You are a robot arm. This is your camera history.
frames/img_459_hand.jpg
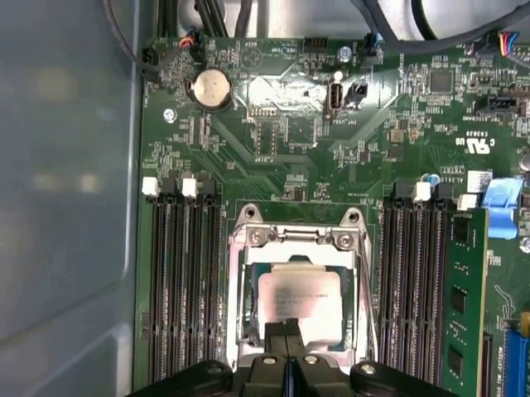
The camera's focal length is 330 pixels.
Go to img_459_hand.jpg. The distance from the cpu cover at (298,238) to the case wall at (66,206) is 11 cm.
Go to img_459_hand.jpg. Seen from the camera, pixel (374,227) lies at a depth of 18 cm.
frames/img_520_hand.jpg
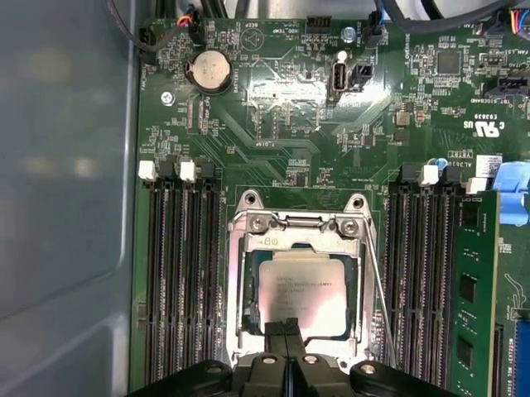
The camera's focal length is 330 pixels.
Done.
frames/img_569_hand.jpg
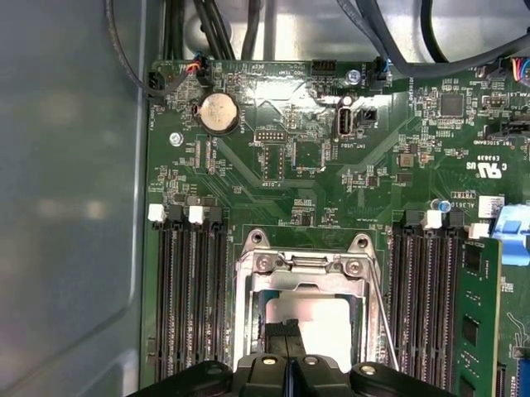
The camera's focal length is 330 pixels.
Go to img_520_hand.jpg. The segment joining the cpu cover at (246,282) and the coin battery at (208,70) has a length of 11 cm.
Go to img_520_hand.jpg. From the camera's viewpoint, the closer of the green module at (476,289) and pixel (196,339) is the green module at (476,289).
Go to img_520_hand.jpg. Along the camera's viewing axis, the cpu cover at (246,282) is 17 cm out.
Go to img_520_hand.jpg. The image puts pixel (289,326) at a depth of 15 cm.
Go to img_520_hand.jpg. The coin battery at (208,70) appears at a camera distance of 17 cm.
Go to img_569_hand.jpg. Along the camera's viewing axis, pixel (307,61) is 18 cm out.
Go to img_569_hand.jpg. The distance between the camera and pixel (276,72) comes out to 18 cm.
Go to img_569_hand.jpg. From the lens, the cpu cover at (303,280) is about 17 cm away.
